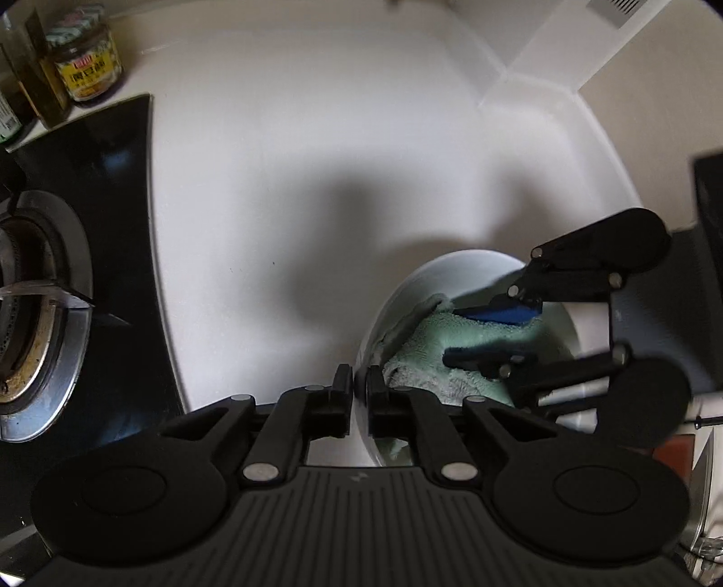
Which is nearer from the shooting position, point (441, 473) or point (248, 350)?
point (441, 473)

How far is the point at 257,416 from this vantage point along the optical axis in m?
0.087

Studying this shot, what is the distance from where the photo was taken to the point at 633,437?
108 mm

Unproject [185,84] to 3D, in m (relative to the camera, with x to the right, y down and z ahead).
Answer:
(-0.167, -0.199, 0.239)

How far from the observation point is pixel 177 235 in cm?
21.1

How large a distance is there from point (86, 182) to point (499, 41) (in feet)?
1.417

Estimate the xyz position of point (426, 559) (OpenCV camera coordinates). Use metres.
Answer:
(0.010, 0.041, 0.040)

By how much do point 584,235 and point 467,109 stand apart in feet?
0.693

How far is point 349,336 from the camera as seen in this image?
0.229 meters

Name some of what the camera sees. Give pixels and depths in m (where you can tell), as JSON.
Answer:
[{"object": "burner", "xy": [27, 312]}, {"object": "raised white ledge", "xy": [542, 77], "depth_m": 0.302}, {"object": "cloth", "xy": [431, 341], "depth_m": 0.200}]

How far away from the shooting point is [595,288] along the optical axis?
162 millimetres

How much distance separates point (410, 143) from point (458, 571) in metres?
0.310

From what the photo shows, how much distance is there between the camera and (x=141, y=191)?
20.6 cm

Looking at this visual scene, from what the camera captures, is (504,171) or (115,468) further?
(504,171)

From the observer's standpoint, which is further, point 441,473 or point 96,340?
point 96,340

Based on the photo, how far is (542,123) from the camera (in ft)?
1.183

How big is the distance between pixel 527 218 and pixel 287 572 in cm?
34.3

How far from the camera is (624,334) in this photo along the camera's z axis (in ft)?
0.447
